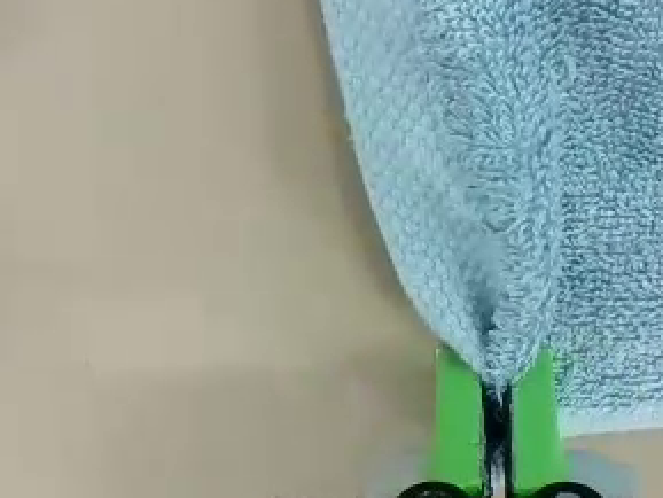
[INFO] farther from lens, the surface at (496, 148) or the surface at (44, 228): The surface at (44, 228)
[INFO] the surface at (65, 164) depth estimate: 14.6cm
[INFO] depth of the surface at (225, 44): 13.3cm
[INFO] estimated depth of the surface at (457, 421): 12.5cm
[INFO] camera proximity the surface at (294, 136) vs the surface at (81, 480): The surface at (294, 136)
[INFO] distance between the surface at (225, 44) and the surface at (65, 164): 3.8cm
